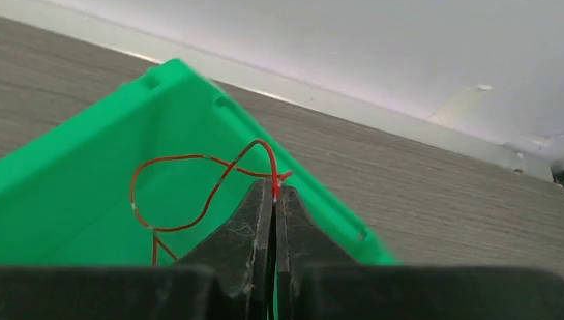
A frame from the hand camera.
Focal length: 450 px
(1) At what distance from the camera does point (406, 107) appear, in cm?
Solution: 34
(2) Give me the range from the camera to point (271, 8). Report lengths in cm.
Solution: 27
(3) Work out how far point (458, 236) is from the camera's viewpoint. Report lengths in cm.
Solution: 29
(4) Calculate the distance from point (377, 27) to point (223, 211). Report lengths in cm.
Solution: 15
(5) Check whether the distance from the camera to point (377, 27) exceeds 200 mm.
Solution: Yes.
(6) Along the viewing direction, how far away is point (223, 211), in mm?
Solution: 233
